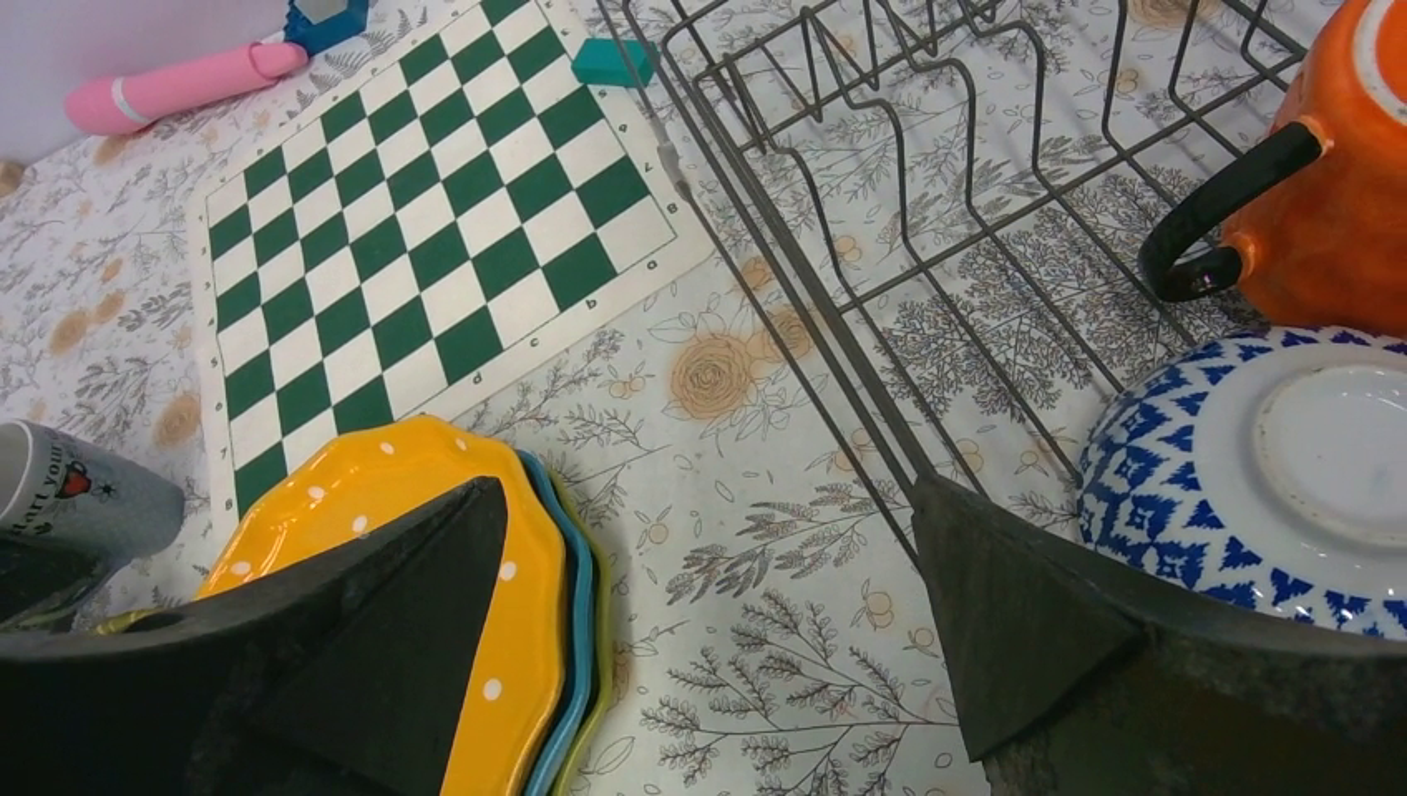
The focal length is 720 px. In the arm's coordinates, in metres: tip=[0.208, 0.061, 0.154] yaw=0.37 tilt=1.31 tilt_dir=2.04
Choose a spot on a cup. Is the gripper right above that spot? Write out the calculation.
Cup: pixel (85, 501)
Going straight down, the gripper lands at: (840, 600)
Error right in the image ≈ -0.376 m
Error up in the image ≈ 0.058 m
Image right, in the arm's axes = (cos(yaw), sin(yaw)) = (cos(0.37), sin(0.37)) = (0.932, 0.362)
Image up, in the arm's axes = (-sin(yaw), cos(yaw)) = (-0.362, 0.932)
Move = error right × image right + error up × image up = -0.376 × (0.932, 0.362) + 0.058 × (-0.362, 0.932) = (-0.371, -0.082) m
New position = tip + move = (0.208, 0.061) + (-0.371, -0.082) = (-0.163, -0.021) m
Distance to move = √((-0.371)² + (-0.082)²) = 0.380 m
Lined up (within 0.02 m)? 0.380 ≥ 0.02, so no
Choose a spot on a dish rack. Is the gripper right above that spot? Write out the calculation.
Dish rack: pixel (847, 65)
Going straight down, the gripper lands at: (840, 600)
Error right in the image ≈ 0.024 m
Error up in the image ≈ 0.278 m
Image right, in the arm's axes = (cos(yaw), sin(yaw)) = (cos(0.37), sin(0.37)) = (0.932, 0.362)
Image up, in the arm's axes = (-sin(yaw), cos(yaw)) = (-0.362, 0.932)
Move = error right × image right + error up × image up = 0.024 × (0.932, 0.362) + 0.278 × (-0.362, 0.932) = (-0.078, 0.268) m
New position = tip + move = (0.208, 0.061) + (-0.078, 0.268) = (0.130, 0.329) m
Distance to move = √((-0.078)² + 0.268²) = 0.279 m
Lined up (within 0.02 m)? 0.279 ≥ 0.02, so no
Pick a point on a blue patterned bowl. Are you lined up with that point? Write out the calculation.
Blue patterned bowl: pixel (1243, 460)
Going straight down, the gripper lands at: (840, 600)
Error right in the image ≈ 0.122 m
Error up in the image ≈ 0.018 m
Image right, in the arm's axes = (cos(yaw), sin(yaw)) = (cos(0.37), sin(0.37)) = (0.932, 0.362)
Image up, in the arm's axes = (-sin(yaw), cos(yaw)) = (-0.362, 0.932)
Move = error right × image right + error up × image up = 0.122 × (0.932, 0.362) + 0.018 × (-0.362, 0.932) = (0.107, 0.061) m
New position = tip + move = (0.208, 0.061) + (0.107, 0.061) = (0.315, 0.122) m
Distance to move = √(0.107² + 0.061²) = 0.123 m
Lined up (within 0.02 m)? 0.123 ≥ 0.02, so no
